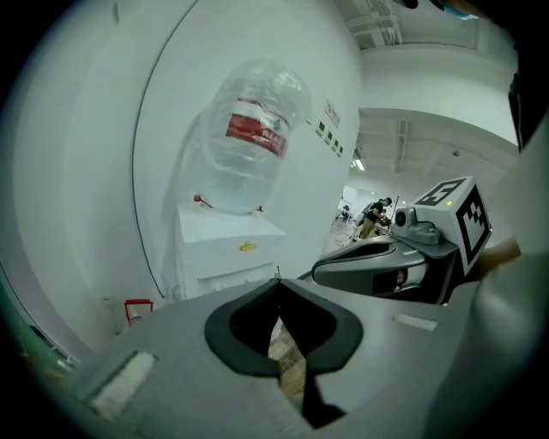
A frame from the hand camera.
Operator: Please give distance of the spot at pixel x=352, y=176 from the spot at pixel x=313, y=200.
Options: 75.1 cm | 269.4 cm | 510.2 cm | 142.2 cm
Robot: 510.2 cm
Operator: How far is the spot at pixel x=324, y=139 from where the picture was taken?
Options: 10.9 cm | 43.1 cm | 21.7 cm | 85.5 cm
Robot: 85.5 cm
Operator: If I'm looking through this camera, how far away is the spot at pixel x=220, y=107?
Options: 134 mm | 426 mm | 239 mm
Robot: 239 mm
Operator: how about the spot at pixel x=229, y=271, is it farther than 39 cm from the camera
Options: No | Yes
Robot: No
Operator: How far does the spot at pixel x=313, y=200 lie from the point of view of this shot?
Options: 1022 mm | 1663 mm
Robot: 1022 mm
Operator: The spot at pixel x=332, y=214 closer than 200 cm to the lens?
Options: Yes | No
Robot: Yes
